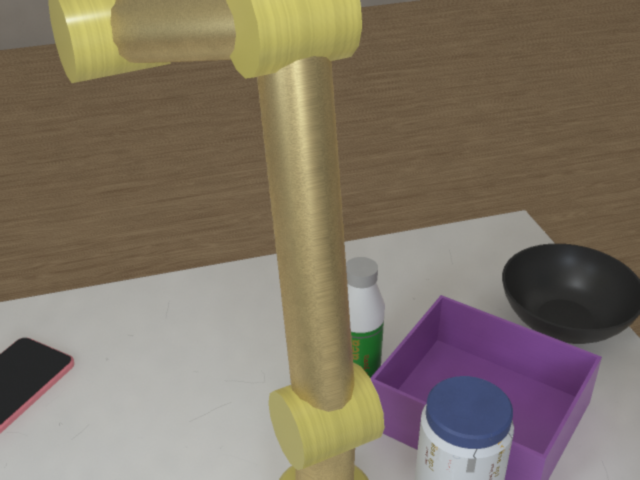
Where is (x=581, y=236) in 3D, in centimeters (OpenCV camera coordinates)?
(76.6, -1.0, 257.8)

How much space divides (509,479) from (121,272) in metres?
1.808

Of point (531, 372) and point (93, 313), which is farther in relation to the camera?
point (93, 313)

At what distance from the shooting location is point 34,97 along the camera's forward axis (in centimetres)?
327.8

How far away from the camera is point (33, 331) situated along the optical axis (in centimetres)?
93.7

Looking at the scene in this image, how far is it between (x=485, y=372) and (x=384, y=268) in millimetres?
198

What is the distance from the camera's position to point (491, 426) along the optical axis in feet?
2.179

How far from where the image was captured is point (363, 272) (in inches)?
31.07

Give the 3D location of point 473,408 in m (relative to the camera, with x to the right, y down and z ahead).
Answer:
(0.118, 0.130, 0.679)

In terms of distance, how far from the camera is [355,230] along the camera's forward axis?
2.593 m

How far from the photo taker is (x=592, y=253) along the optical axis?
3.224 ft

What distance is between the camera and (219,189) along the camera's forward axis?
277.0 centimetres

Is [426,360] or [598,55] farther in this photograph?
[598,55]

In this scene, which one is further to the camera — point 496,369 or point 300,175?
point 496,369

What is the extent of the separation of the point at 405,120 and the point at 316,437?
2.599 metres

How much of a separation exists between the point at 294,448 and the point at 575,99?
9.525 ft

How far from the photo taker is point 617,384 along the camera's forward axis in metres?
0.880
